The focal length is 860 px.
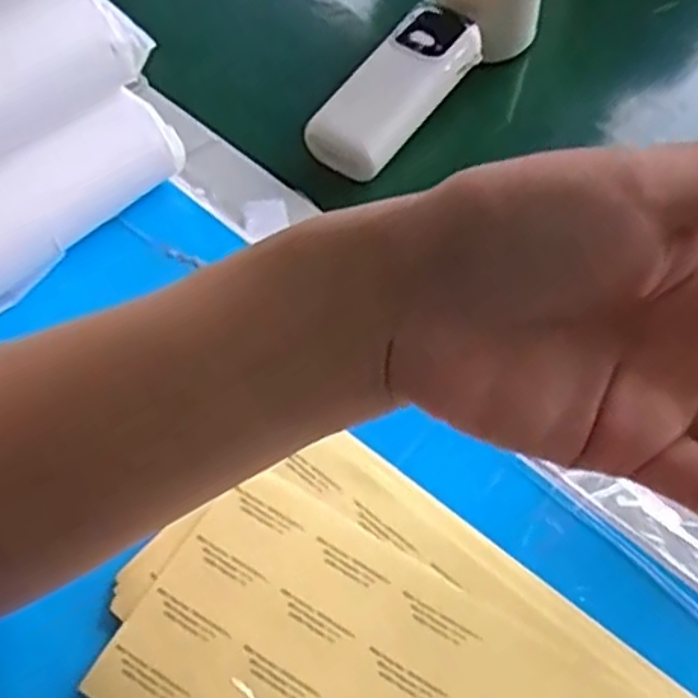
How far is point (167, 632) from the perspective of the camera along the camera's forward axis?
0.972 ft

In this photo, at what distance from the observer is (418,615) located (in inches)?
11.85

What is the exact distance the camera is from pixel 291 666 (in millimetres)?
289

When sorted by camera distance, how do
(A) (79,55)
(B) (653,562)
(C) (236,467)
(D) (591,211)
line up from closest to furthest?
(D) (591,211) → (C) (236,467) → (B) (653,562) → (A) (79,55)

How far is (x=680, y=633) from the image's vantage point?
1.004 feet

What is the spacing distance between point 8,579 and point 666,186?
20.5cm

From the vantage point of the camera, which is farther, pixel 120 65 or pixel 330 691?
pixel 120 65

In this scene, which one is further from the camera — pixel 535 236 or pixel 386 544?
pixel 386 544

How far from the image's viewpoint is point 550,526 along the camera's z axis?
32.2cm

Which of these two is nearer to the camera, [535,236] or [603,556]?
[535,236]

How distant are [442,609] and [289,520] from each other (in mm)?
64

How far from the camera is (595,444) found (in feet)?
0.711

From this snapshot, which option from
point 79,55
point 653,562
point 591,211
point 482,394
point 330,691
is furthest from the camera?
point 79,55

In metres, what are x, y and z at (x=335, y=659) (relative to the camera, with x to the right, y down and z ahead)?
(-0.005, 0.107, 0.291)

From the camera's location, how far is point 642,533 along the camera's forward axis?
0.325 meters

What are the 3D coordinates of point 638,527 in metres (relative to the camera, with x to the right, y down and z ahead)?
(0.112, 0.069, 0.326)

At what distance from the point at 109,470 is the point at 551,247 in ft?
0.427

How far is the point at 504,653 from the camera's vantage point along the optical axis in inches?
11.56

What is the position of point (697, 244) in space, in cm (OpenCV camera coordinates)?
(8.3, -2.5, 20.2)

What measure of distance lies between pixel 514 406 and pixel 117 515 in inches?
4.46

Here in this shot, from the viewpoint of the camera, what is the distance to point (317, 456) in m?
0.332

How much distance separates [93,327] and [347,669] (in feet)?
0.469

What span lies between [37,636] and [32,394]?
0.343ft
